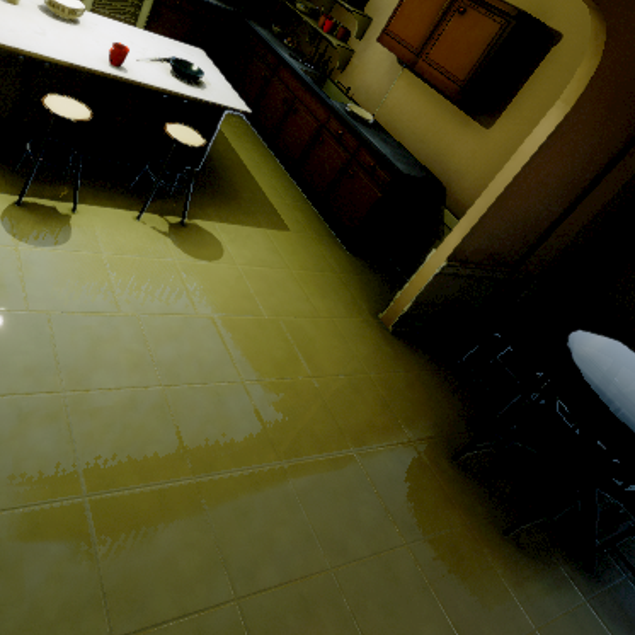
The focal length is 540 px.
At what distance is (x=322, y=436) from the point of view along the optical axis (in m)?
3.11

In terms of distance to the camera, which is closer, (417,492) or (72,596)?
(72,596)

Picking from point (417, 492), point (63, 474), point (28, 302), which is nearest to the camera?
point (63, 474)

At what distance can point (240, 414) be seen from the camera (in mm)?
2896

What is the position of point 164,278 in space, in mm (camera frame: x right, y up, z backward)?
(-971, 249, -3325)

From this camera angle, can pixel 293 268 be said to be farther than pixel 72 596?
Yes

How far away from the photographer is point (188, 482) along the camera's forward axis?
2.45m

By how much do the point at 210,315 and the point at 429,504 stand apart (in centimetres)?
160

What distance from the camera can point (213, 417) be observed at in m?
2.78

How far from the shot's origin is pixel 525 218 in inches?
158

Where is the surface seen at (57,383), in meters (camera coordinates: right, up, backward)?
(-1.20, -0.30, -2.41)

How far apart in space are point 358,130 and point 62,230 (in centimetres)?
278

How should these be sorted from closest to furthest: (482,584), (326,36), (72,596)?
(72,596), (482,584), (326,36)

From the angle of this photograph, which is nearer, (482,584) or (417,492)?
(482,584)

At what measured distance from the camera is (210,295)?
3.45 meters

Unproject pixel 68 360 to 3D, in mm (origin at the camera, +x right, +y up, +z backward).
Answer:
(-1203, -205, -2528)

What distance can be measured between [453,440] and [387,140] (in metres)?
2.68

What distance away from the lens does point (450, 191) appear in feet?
15.8

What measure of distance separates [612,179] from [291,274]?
2.33m

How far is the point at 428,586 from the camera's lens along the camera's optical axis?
110 inches

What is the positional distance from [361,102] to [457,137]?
1274mm

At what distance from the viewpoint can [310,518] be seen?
2694 mm

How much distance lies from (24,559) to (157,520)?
521mm
